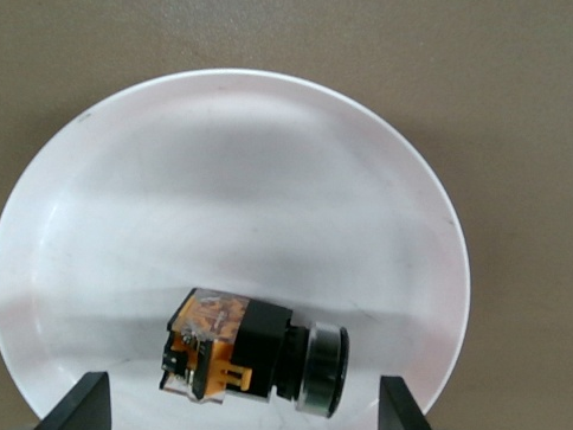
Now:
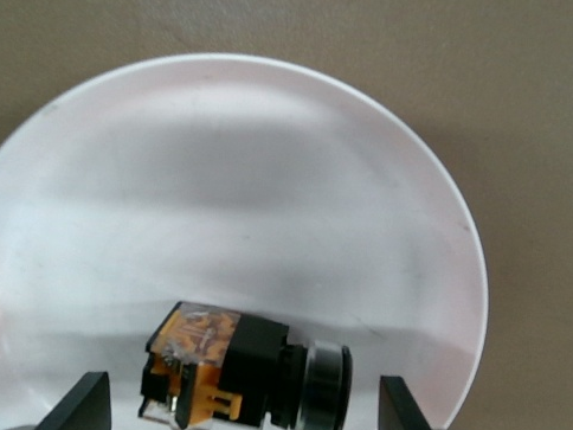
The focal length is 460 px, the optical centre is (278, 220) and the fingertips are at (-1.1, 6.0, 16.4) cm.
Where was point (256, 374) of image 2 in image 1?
[264, 351]
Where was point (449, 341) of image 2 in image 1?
[436, 325]
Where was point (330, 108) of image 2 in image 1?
[330, 115]
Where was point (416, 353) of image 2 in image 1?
[406, 335]
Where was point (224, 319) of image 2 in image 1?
[234, 303]
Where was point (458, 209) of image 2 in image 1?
[444, 206]
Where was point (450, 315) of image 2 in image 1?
[437, 301]
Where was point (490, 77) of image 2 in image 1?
[473, 88]
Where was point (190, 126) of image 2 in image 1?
[205, 131]
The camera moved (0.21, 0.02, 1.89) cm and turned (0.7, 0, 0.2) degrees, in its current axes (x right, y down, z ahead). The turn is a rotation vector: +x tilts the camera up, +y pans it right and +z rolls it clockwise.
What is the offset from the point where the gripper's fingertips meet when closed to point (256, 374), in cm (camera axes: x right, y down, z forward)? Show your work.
In image 1: (264, 351)
Lens distortion: small
Without the rotation = (264, 351) rotated by (-0.7, 0, -0.2) degrees = (264, 357)
Parallax in y = 357 − 374 = -17 px
Pixels from centre = 357 − 220 = 137 px
Depth = (focal length × move down − pixels from centre × move ahead) ÷ parallax = (460 × 0.02 − 137 × 1.89) ÷ (-17) = (9.2 − 258.93) ÷ (-17) = -249.73 ÷ (-17) = 14.7 cm
Right of the camera = (x − centre x) × depth ÷ focal length = (256 − 278) × 14.7 ÷ 460 = -0.7 cm
Down from the camera = (y − centre y) × depth ÷ focal length = (374 − 220) × 14.7 ÷ 460 = 4.9 cm
Offset = (right, down, depth) − fingertips = (-0.7, 4.9, 14.7) − (-1.1, 6.0, 16.4) = (0.4, -1.1, -1.7) cm
If I closed now, would that point be between the fingertips? maybe
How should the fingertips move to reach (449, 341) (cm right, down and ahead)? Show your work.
In image 1: (436, 325)
Lens distortion: small
Without the rotation = (436, 325) rotated by (-0.7, 0, -0.2) degrees = (437, 330)
Parallax in x = 437 − 449 = -12 px
Pixels from centre = 437 − 278 = 159 px
Depth = (focal length × move right − pixels from centre × move ahead) ÷ parallax = (460 × 0.21 − 159 × 1.89) ÷ (-12) = (96.6 − 300.51) ÷ (-12) = -203.91 ÷ (-12) = 17.0 cm
Right of the camera = (x − centre x) × depth ÷ focal length = (449 − 278) × 17.0 ÷ 460 = 6.3 cm
Down from the camera = (y − centre y) × depth ÷ focal length = (341 − 220) × 17.0 ÷ 460 = 4.5 cm
Offset = (right, down, depth) − fingertips = (6.3, 4.5, 17.0) − (-1.1, 6.0, 16.4) = (7.4, -1.5, 0.6) cm
If I closed now, would that point be between the fingertips? no
